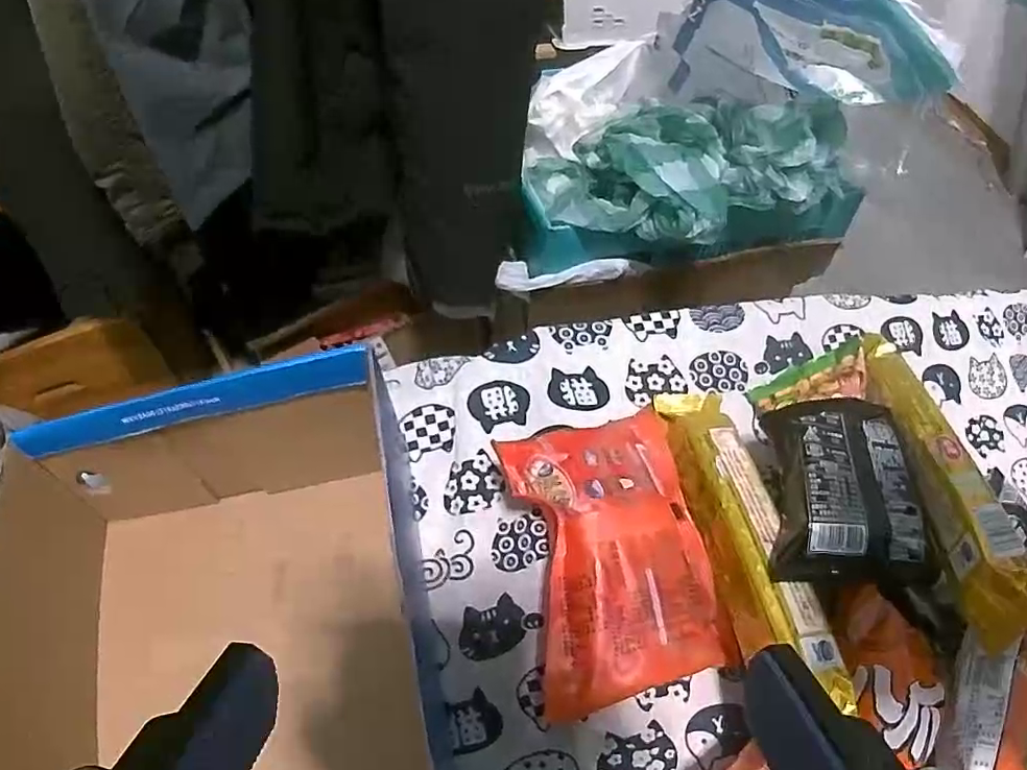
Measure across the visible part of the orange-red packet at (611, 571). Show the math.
Real span ≈ 13.5 cm
Endpoints: (575, 429), (643, 691)
Span in the image = √((643 − 575)² + (691 − 429)²) = 271 px
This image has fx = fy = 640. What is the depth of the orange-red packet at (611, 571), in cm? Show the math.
Distance = focal length × real span / span in the image = 640 × 13.5 / 271 = 31.9 cm
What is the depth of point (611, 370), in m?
0.398
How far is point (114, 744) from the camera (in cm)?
30.2
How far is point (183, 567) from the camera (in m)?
0.359
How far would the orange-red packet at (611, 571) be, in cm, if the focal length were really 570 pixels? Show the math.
Distance = focal length × real span / span in the image = 570 × 13.5 / 271 = 28.4 cm
